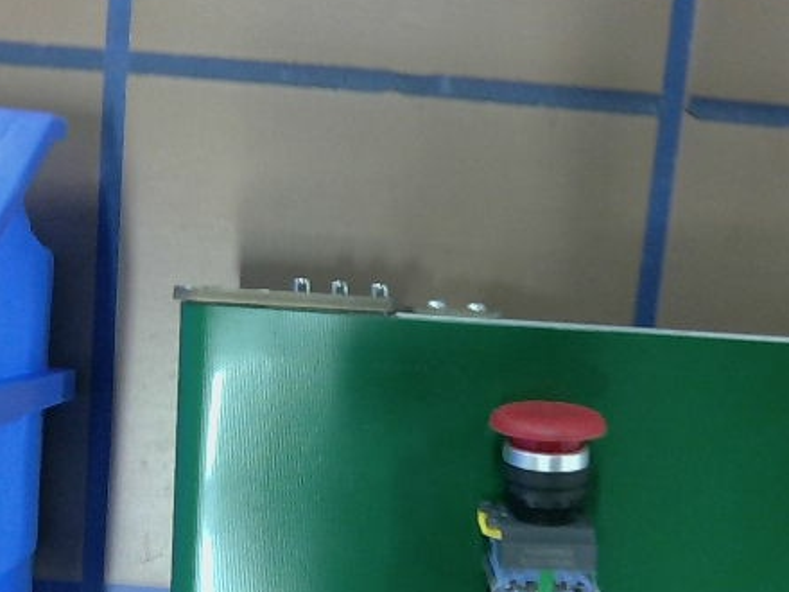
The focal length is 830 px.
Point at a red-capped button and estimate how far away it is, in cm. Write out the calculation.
Position in the image: (538, 427)
Edge pixels: (492, 426), (606, 426)
Size in the image = 606 − 492 = 114 px
Actual size ≈ 4.0 cm
Distance = focal length × actual size ÷ size in the image = 830 × 4.0 ÷ 114 = 29.1 cm
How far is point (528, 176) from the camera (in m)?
0.361
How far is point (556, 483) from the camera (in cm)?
29.3
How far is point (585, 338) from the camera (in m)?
0.298
